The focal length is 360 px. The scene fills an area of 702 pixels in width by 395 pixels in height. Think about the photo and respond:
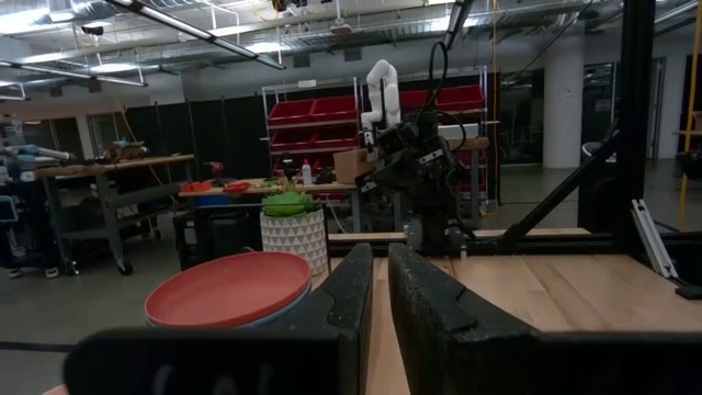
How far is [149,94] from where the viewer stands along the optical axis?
194.21 inches

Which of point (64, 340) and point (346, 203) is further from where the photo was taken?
point (346, 203)

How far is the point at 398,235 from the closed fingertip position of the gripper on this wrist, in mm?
776

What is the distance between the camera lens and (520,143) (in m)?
4.873

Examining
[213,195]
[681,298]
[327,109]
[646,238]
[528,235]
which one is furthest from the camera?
[327,109]

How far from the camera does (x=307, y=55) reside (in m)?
4.912

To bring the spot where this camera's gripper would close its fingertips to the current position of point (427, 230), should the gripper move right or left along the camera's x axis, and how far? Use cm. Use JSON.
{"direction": "right", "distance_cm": 14.7}

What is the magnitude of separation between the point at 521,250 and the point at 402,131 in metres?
0.363

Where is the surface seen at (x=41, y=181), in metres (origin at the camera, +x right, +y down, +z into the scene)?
(-2.704, -0.167, 3.037)

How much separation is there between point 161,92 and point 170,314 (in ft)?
17.807

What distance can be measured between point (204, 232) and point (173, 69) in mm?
3299

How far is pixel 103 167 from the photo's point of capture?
304.7cm

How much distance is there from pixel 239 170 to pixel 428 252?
373.7 centimetres

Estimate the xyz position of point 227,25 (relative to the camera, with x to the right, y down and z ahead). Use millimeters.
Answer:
(-1490, -2066, 4162)

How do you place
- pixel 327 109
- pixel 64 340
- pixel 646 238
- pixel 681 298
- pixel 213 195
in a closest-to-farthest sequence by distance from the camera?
pixel 681 298
pixel 646 238
pixel 64 340
pixel 213 195
pixel 327 109

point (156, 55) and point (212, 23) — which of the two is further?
point (156, 55)

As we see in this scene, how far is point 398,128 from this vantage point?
2.026 ft

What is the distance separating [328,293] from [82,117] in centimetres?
578.1

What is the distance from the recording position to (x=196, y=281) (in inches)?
18.72

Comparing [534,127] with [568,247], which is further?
[534,127]

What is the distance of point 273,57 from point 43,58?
2891 millimetres

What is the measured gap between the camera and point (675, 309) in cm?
47.8

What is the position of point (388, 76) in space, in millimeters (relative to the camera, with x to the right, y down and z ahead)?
(249, -886, 2521)

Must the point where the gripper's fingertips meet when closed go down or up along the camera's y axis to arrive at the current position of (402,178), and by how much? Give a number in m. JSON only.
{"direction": "up", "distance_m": 0.057}

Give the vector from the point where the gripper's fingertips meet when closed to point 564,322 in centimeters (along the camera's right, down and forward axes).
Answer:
(27.2, 14.3, 36.2)

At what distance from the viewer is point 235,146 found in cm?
423.4

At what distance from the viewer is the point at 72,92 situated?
4.689 meters
